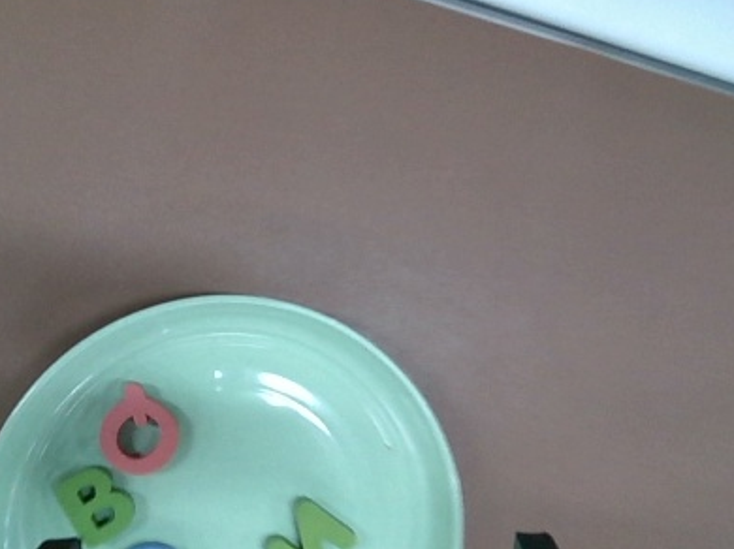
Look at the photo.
> what is distance of the green plate at (390, 431) to the camera
about 32cm
> Measure the straight-line distance from the green plate at (390, 431) to pixel (87, 514).
about 13cm
> Please tell me the depth of pixel (315, 376) as seen from the camera.
about 32cm
> distance camera pixel (319, 170)
about 33cm
> Find the depth of pixel (516, 378).
about 35cm
> farther from camera: pixel (87, 514) or pixel (471, 384)?
pixel (471, 384)
